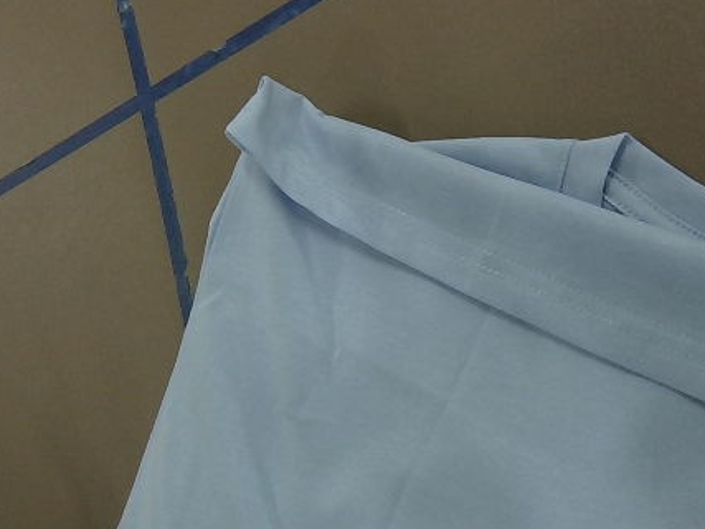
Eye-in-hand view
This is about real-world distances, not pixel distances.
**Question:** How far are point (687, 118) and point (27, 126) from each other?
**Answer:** 36.6 centimeters.

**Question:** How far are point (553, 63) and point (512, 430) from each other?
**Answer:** 14.8 centimeters.

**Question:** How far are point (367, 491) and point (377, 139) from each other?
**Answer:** 15.1 centimeters.

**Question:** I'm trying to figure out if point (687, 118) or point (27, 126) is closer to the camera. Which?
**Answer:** Point (687, 118).

